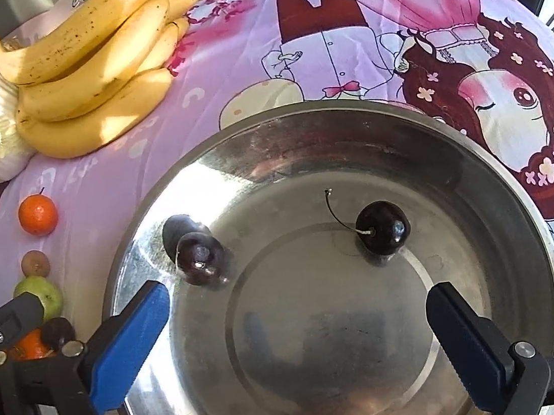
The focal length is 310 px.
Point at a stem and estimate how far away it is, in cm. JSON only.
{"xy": [327, 192], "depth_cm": 18.1}
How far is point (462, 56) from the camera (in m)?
0.209
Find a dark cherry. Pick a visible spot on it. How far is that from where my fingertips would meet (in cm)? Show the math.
Where the fingertips would meet: pixel (298, 277), depth ≈ 12.9 cm
Dark cherry: pixel (201, 254), depth ≈ 15.3 cm
Forward = object depth − fingertip depth = 15.3 − 12.9 = 2.4 cm
Right of the fingertips ≈ -5.0 cm
Down from the fingertips ≈ -0.5 cm
Total distance = √(forward² + right² + down²) = √(2.4² + (-5.0)² + (-0.5)²) = 5.6 cm
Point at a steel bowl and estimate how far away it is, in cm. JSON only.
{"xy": [305, 370], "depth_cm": 14.2}
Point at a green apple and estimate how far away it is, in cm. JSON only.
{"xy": [50, 295], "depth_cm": 16.1}
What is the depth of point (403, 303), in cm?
14.9
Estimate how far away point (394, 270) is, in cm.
15.7
